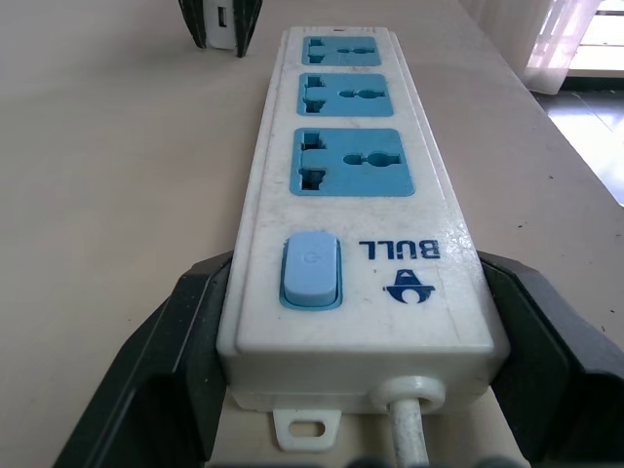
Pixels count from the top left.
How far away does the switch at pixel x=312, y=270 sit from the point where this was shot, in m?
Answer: The switch at pixel x=312, y=270 sits about 0.079 m away.
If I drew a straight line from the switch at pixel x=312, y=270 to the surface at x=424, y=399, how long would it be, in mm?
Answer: Just about 36 mm.
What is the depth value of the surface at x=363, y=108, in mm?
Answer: Estimated at 132 mm.
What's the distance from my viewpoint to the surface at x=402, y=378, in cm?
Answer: Roughly 7.7 cm.
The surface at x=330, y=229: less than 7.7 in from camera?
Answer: Yes.
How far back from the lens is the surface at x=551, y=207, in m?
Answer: 0.144 m or so.
